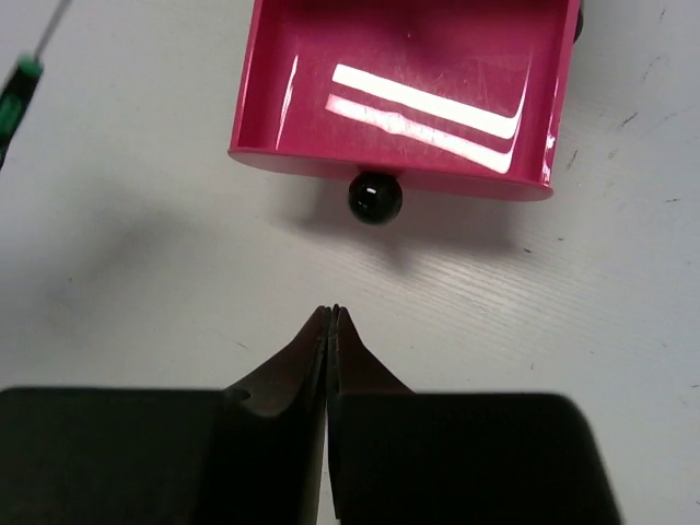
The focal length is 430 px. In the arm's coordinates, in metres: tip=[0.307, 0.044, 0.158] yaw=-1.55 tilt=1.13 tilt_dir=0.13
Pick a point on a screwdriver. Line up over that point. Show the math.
Screwdriver: at (23, 81)
Where the gripper would land: (390, 341)
Offset right in the picture: about -0.154 m
Offset up in the picture: about 0.115 m
Picture right, in the arm's axes = (cos(yaw), sin(yaw)) = (cos(-1.55), sin(-1.55)) = (0.021, -1.000)
Picture up, in the arm's axes = (-sin(yaw), cos(yaw)) = (1.000, 0.021)
Move = offset right * picture right + offset up * picture up = -0.154 * (0.021, -1.000) + 0.115 * (1.000, 0.021) = (0.112, 0.156) m
Goal = tip + move = (0.307, 0.044) + (0.112, 0.156) = (0.419, 0.200) m
Length of the move = sqrt(0.112^2 + 0.156^2) = 0.192 m
Lined up already (within 0.02 m)? 0.192 >= 0.02, so no
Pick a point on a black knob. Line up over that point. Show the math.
Black knob: at (375, 197)
Where the gripper would land: (390, 341)
Offset right in the picture: about 0.004 m
Offset up in the picture: about 0.070 m
Picture right, in the arm's axes = (cos(yaw), sin(yaw)) = (cos(-1.55), sin(-1.55)) = (0.021, -1.000)
Picture up, in the arm's axes = (-sin(yaw), cos(yaw)) = (1.000, 0.021)
Move = offset right * picture right + offset up * picture up = 0.004 * (0.021, -1.000) + 0.070 * (1.000, 0.021) = (0.070, -0.003) m
Goal = tip + move = (0.307, 0.044) + (0.070, -0.003) = (0.377, 0.041) m
Length of the move = sqrt(0.070^2 + (-0.003)^2) = 0.070 m
Lined up already (within 0.02 m)? 0.070 >= 0.02, so no
